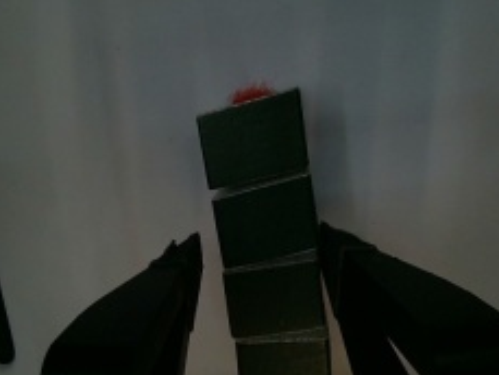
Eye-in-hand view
What size is the sushi roll along its longest edge in cm?
=> About 3.6 centimeters.
Need depth of the sushi roll from the camera. Use cm.
=> About 11.9 centimeters.
